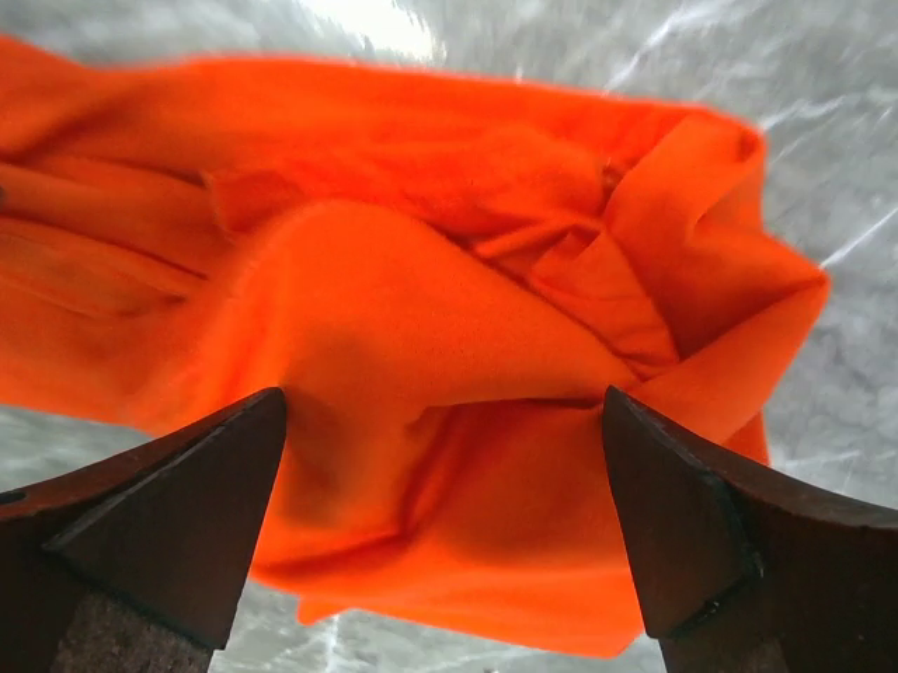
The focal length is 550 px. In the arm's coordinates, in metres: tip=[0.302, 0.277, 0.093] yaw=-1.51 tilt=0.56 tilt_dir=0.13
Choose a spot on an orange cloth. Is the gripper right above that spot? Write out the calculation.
Orange cloth: at (444, 258)
Spot straight below the gripper: (440, 402)
Gap right in the image ~ 0.000 m
Gap up in the image ~ 0.035 m
Image right, in the arm's axes = (cos(yaw), sin(yaw)) = (cos(-1.51), sin(-1.51)) = (0.061, -0.998)
Image up, in the arm's axes = (-sin(yaw), cos(yaw)) = (0.998, 0.061)
Move = gap right * image right + gap up * image up = 0.000 * (0.061, -0.998) + 0.035 * (0.998, 0.061) = (0.035, 0.002) m
Goal = tip + move = (0.302, 0.277) + (0.035, 0.002) = (0.337, 0.279) m
Distance to move = sqrt(0.035**2 + 0.002**2) = 0.035 m
Lined up (within 0.02 m)? 0.035 >= 0.02, so no
